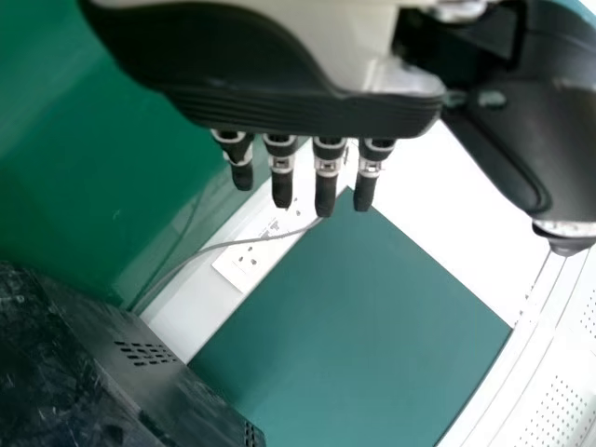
> Is the spot at 318,314 at less than 100 cm from the camera?
yes
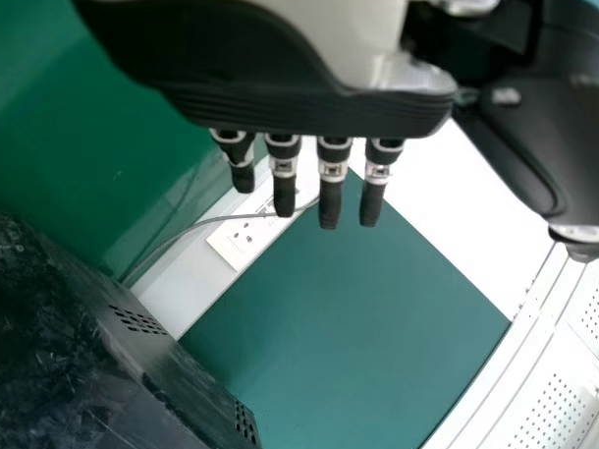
> Is the spot at 449,330 at less than 29 cm from the camera?
no
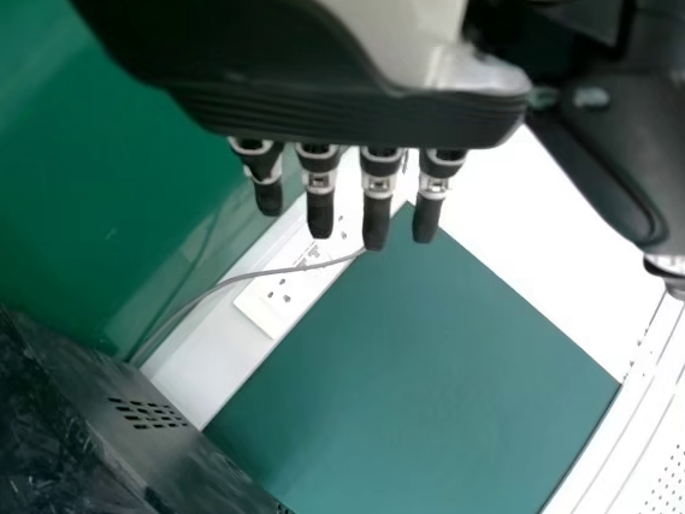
> Is the spot at 205,394 at less than 25 cm from the camera?
no
